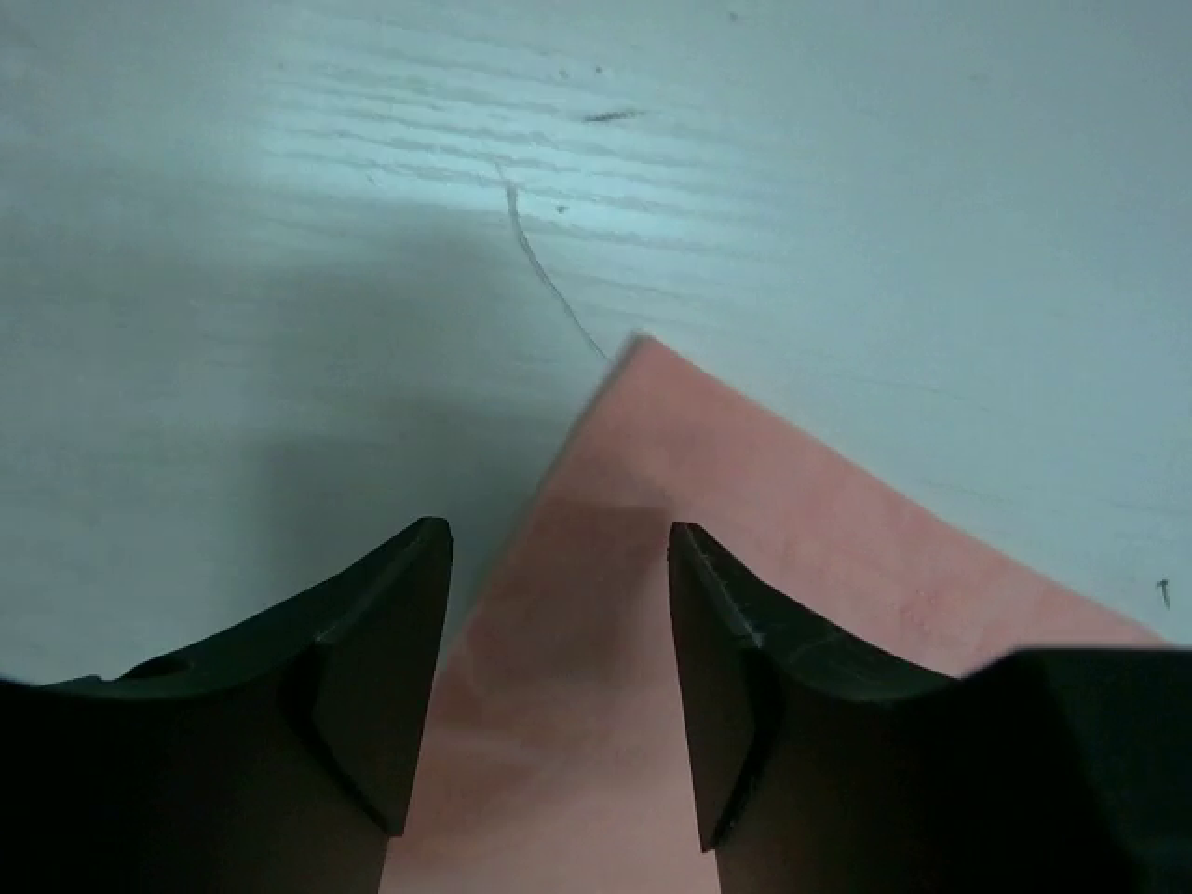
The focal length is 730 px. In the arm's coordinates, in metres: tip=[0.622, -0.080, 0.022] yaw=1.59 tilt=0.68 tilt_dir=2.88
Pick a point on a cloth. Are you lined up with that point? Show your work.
Cloth: pixel (559, 745)
Spot straight below the gripper: (542, 511)
Offset right in the image: about 0.004 m
Offset up in the image: about -0.061 m
Image right, in the arm's axes = (cos(yaw), sin(yaw)) = (cos(1.59), sin(1.59)) = (-0.019, 1.000)
Image up, in the arm's axes = (-sin(yaw), cos(yaw)) = (-1.000, -0.019)
Move = offset right * image right + offset up * image up = 0.004 * (-0.019, 1.000) + (-0.061) * (-1.000, -0.019) = (0.061, 0.005) m
New position = tip + move = (0.622, -0.080) + (0.061, 0.005) = (0.683, -0.075) m
Distance to move = sqrt(0.061^2 + 0.005^2) = 0.061 m
Lined up (within 0.02 m)? 0.061 >= 0.02, so no
